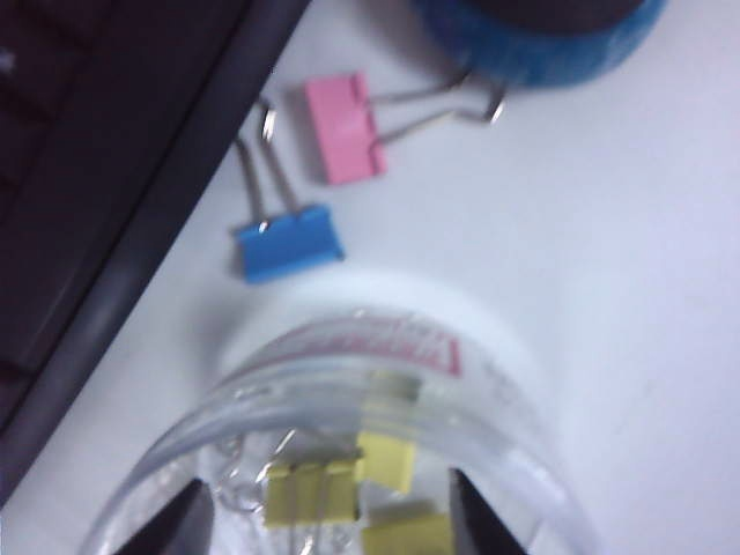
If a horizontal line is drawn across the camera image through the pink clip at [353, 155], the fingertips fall below it.
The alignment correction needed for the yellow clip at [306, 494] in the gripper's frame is 1.1 cm to the left and 4.0 cm down.
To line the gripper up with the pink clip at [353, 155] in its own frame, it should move 0.2 cm to the right and 4.4 cm up.
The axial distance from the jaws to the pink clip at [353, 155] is 6.2 cm.
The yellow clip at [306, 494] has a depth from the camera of 14.2 cm.
